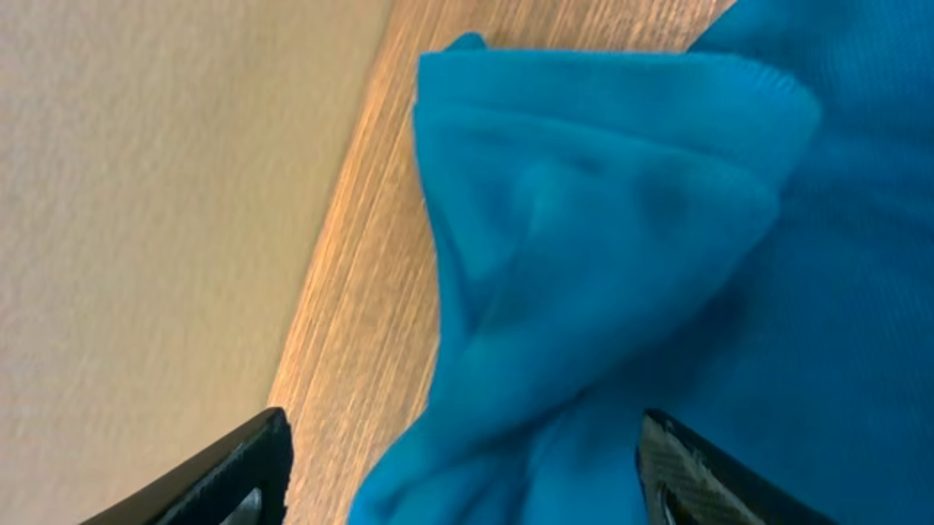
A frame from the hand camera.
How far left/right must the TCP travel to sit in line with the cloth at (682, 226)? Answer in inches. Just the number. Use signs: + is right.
2.0
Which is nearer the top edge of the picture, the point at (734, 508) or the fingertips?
the fingertips
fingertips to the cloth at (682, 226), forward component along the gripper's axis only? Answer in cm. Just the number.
3.2
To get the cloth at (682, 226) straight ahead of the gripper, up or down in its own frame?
up
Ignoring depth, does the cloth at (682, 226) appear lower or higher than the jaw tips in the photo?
higher
